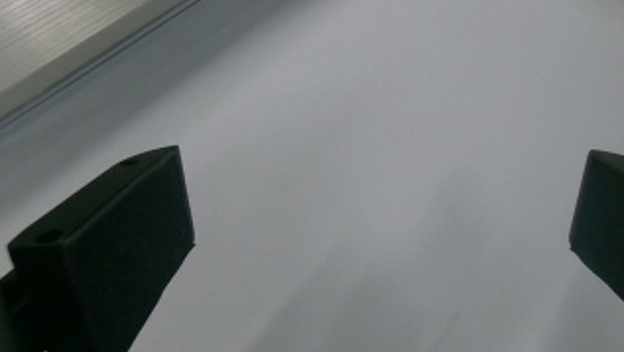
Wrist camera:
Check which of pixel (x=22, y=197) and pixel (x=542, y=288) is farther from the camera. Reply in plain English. Pixel (x=22, y=197).
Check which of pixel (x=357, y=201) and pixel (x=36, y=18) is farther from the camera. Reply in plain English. Pixel (x=36, y=18).
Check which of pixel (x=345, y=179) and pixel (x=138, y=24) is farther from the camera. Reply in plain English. Pixel (x=138, y=24).
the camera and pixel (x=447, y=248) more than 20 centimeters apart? no
